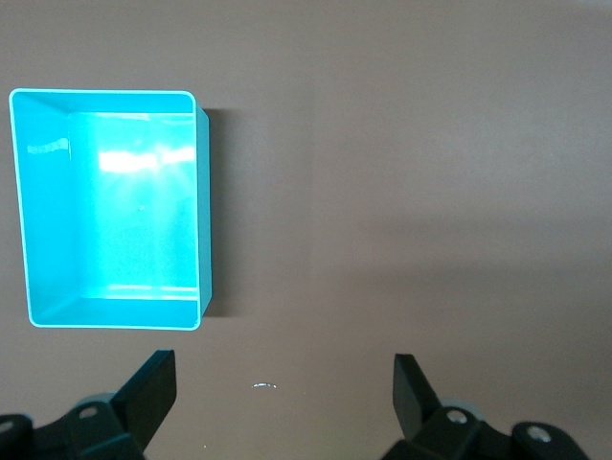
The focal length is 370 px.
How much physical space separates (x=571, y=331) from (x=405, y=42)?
1.793ft

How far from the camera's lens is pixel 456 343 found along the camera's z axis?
2.038 ft

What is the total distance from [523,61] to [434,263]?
0.336 m

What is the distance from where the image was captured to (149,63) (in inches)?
22.19

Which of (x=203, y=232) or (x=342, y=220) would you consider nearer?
(x=203, y=232)

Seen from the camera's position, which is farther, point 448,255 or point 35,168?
point 448,255

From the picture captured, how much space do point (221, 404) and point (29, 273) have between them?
36.2cm

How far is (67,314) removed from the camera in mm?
545

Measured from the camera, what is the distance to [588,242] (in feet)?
1.962

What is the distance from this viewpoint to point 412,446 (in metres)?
0.086

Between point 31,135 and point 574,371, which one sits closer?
point 31,135

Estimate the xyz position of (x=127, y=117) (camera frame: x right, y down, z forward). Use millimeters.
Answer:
(-277, -175, 577)

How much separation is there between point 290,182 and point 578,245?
18.91 inches

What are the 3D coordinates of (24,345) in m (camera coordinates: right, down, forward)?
(-0.476, 0.195, 0.623)

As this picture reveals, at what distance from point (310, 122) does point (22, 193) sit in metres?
0.412

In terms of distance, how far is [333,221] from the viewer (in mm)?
596

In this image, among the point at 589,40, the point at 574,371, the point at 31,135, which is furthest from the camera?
the point at 574,371

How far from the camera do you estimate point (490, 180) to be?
23.06 inches

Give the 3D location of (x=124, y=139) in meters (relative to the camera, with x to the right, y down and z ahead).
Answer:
(-0.285, -0.142, 0.581)

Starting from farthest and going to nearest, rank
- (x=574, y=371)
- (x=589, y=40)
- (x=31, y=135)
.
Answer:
(x=574, y=371) > (x=589, y=40) > (x=31, y=135)

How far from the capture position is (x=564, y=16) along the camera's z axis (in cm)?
55.3

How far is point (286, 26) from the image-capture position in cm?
55.6

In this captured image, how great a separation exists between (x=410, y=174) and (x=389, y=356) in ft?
0.997
